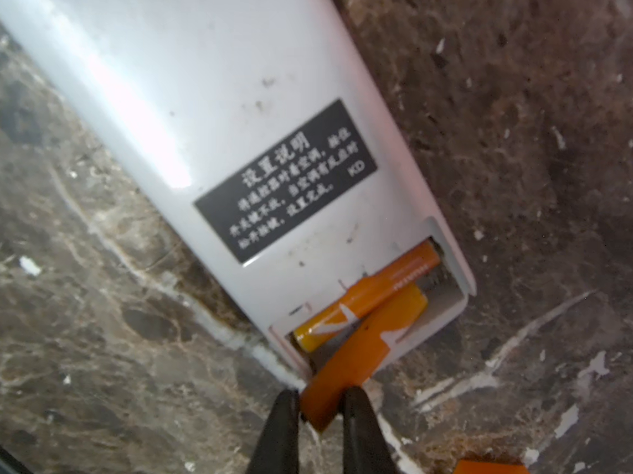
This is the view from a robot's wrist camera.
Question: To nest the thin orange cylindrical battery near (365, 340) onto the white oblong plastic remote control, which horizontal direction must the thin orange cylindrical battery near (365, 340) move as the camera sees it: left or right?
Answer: left

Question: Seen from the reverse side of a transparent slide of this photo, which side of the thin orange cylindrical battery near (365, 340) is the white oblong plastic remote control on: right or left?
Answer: right

